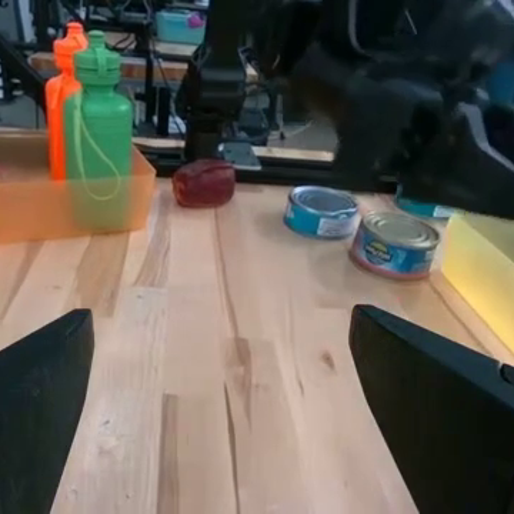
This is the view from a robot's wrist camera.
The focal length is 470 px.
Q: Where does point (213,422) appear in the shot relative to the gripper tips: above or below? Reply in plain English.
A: Point (213,422) appears below the gripper tips in the shot.
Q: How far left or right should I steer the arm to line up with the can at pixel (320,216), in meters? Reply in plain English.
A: The horizontal offset in the image from the tool tip to the can at pixel (320,216) is 0.139 meters right.
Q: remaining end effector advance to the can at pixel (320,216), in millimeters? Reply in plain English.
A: The approach-axis offset between the TCP and the can at pixel (320,216) is 418 millimeters.
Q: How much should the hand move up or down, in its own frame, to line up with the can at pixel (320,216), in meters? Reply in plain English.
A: The up/down move of the end effector in its own frame that lines it up with the can at pixel (320,216) is 0.091 meters down.
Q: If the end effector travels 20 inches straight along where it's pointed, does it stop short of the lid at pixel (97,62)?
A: no
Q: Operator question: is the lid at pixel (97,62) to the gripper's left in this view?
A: yes
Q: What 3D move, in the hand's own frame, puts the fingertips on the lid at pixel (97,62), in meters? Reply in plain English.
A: The fingertips will meet the lid at pixel (97,62) after a gripper-frame move of 0.101 meters left, 0.072 meters up and 0.393 meters forward.
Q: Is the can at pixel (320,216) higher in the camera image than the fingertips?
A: Yes.
